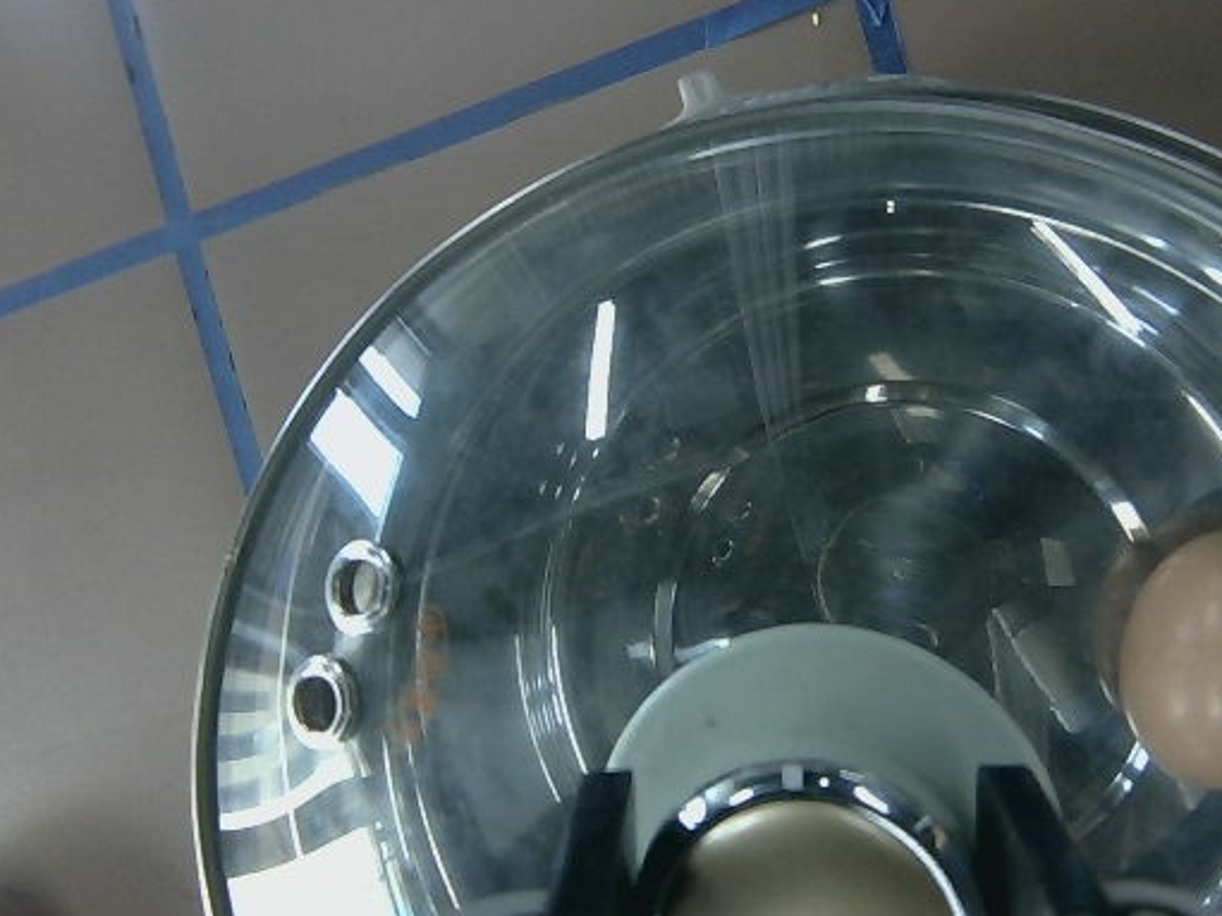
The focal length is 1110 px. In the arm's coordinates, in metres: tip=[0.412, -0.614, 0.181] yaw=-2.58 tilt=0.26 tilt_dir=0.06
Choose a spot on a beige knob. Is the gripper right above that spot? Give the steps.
Beige knob: pixel (802, 902)
Going straight down, the gripper lands at: (804, 831)
Gap right in the picture ≈ 0.004 m
Gap up in the picture ≈ -0.001 m
Picture right, in the arm's axes = (cos(yaw), sin(yaw)) = (cos(-2.58), sin(-2.58)) = (-0.846, -0.533)
Picture up, in the arm's axes = (-sin(yaw), cos(yaw)) = (0.533, -0.846)
Move = gap right × picture right + gap up × picture up = 0.004 × (-0.846, -0.533) + (-0.001) × (0.533, -0.846) = (-0.004, -0.001) m
Target = tip + move = (0.412, -0.614) + (-0.004, -0.001) = (0.408, -0.615) m
Length of the move = √((-0.004)² + (-0.001)²) = 0.004 m
Lined up (within 0.02 m)? 0.004 < 0.02, so yes
